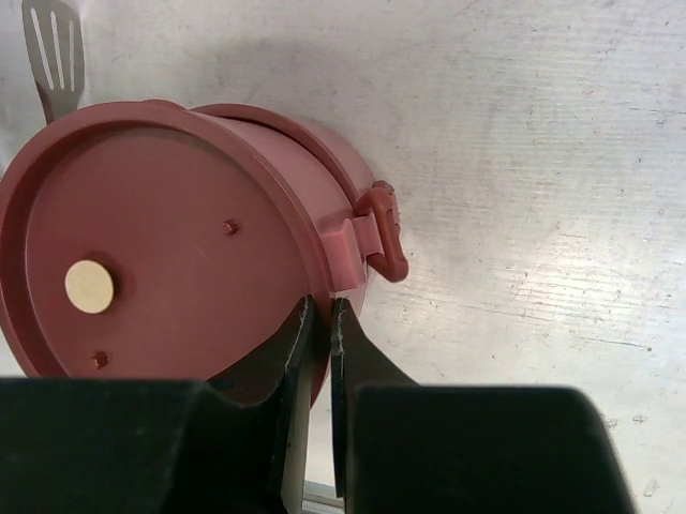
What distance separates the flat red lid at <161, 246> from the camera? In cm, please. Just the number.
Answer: 15.8
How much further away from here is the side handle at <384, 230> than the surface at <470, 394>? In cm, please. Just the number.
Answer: 14.2
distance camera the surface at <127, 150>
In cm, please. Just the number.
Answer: 15.1
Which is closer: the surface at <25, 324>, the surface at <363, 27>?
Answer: surface at <25, 324>
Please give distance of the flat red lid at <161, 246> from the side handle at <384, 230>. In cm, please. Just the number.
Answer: 8.7
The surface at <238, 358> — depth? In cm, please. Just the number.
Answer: 16.2
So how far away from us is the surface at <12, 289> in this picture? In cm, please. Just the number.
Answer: 17.3
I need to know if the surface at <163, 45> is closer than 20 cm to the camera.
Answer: no
